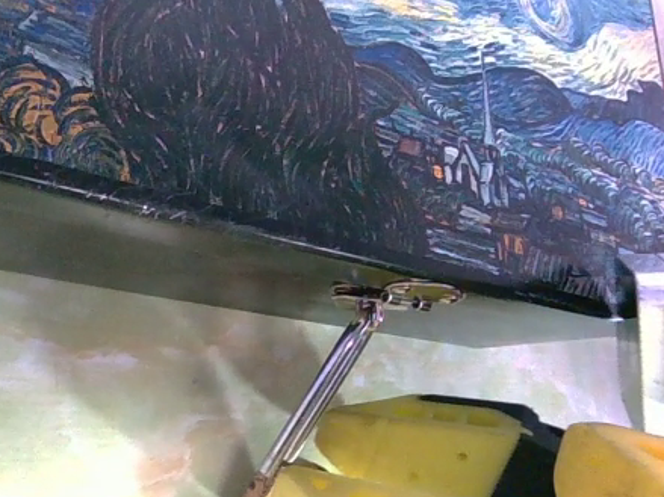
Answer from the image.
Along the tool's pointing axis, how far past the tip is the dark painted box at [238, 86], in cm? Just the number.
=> 5
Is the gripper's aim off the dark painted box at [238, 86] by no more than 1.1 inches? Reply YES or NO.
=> NO
